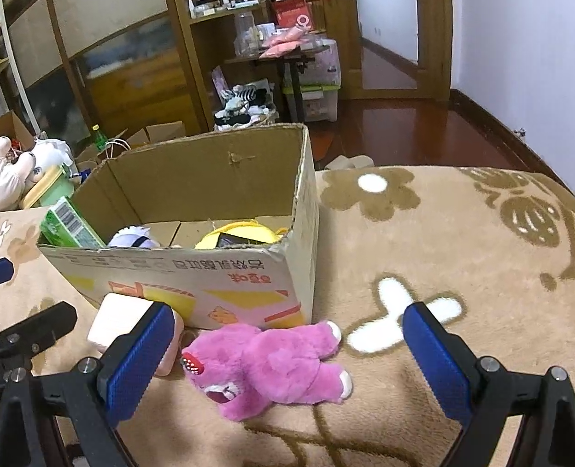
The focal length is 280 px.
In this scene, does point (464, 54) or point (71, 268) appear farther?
point (464, 54)

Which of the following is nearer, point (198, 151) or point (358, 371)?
point (358, 371)

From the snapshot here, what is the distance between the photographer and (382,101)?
171.7 centimetres

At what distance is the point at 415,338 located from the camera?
0.10 m

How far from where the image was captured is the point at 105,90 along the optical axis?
1.16m

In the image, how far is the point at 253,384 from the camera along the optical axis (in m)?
0.17

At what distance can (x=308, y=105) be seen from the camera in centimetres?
137.8

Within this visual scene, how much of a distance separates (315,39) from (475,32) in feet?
3.65

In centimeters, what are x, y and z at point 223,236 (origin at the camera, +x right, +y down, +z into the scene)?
(-4.7, 0.2, 20.6)

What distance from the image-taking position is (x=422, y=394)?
16.3 centimetres

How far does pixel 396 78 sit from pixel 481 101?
0.60 meters

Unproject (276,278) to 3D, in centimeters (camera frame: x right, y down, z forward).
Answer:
(-0.6, 2.6, 16.1)

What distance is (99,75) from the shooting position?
109.4cm

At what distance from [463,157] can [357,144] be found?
1.807ft

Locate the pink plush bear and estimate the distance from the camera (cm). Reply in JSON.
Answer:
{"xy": [272, 368], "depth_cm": 16.3}

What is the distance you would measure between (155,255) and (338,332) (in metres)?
0.14

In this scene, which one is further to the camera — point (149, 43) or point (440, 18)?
point (440, 18)

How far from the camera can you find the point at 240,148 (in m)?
0.26
